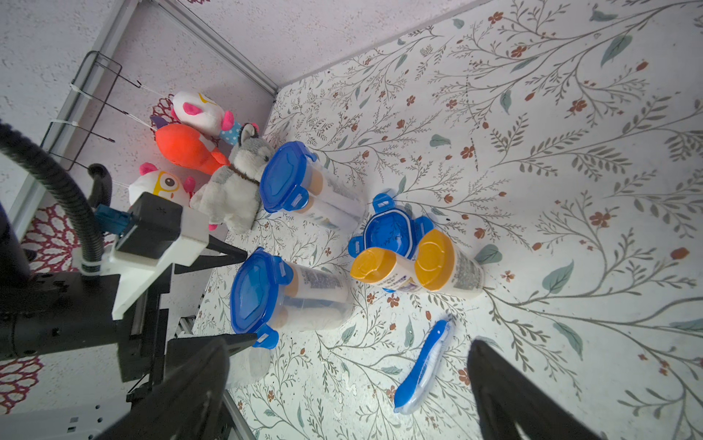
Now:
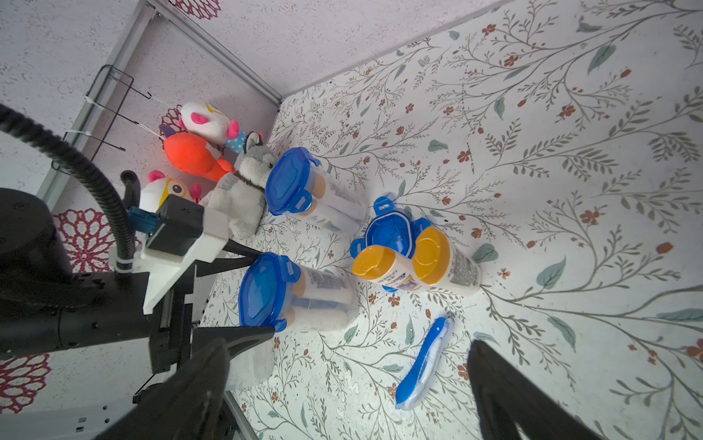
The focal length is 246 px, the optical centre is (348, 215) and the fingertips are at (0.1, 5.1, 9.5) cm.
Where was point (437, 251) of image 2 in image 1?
[441, 256]
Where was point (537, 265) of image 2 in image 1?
[543, 268]
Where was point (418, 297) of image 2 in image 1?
[418, 298]
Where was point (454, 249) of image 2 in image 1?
[458, 252]
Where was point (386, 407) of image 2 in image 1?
[384, 410]
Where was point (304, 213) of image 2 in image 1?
[301, 210]
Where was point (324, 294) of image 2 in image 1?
[318, 294]
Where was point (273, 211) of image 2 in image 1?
[268, 208]
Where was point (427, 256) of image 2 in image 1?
[431, 262]
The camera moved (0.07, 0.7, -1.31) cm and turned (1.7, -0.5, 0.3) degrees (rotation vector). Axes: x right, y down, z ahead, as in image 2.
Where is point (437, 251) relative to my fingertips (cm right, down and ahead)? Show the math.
Same point in image 1: (441, 256)
Lens distortion: small
With the camera's turn undone = (441, 256) rotated by (-1.7, 0.5, -0.3) degrees = (444, 263)
Disparity in y = 263 - 251 = 12 px
Pixels from centre = 263 - 215 = 48 px
Depth = (focal length * move down - pixels from centre * move ahead) / disparity = (246 * 0.7 - 48 * (-1.31)) / 12 = (172.2 - (-62.88)) / 12 = 235.08 / 12 = 19.6 cm
Right of the camera: about 7.1 cm
Down from the camera: about 2.6 cm
From the fingertips = (right, down, depth) - fingertips = (7.1, 2.6, 19.6) - (0.1, 5.1, 9.5) = (7.0, -2.5, 10.1) cm
Would the fingertips close on that exact spot? no
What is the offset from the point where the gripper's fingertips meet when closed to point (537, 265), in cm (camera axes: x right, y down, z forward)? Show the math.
Same point in image 1: (543, 268)
Lens distortion: small
With the camera's turn undone = (543, 268) rotated by (-1.7, 0.5, -0.3) degrees = (548, 275)
Disparity in x = 548 - 537 = 11 px
Pixels from centre = 548 - 348 = 200 px
Depth = (focal length * move right - pixels from centre * move ahead) / disparity = (246 * 0.07 - 200 * (-1.31)) / 11 = (17.22 - (-262)) / 11 = 279.22 / 11 = 25.4 cm
Right of the camera: about 19.5 cm
Down from the camera: about 4.8 cm
From the fingertips = (right, down, depth) - fingertips = (19.5, 4.8, 25.4) - (0.1, 5.1, 9.5) = (19.4, -0.3, 15.9) cm
Would the fingertips close on that exact spot? no
